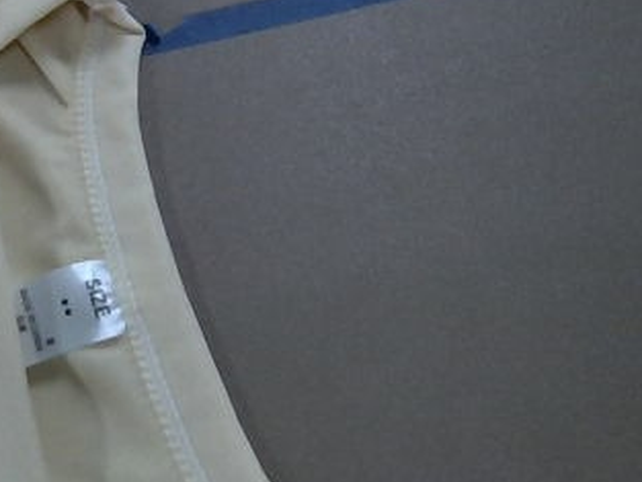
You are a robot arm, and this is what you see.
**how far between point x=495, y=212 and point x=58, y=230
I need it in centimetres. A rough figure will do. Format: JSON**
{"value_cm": 10}

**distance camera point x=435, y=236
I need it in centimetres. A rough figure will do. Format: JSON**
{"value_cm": 23}

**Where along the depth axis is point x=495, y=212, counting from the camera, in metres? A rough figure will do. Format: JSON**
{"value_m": 0.23}

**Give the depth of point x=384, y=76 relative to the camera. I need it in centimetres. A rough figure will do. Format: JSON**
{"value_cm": 24}

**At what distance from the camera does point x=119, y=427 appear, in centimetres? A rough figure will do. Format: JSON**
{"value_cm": 20}

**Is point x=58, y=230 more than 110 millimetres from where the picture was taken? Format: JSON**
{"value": true}

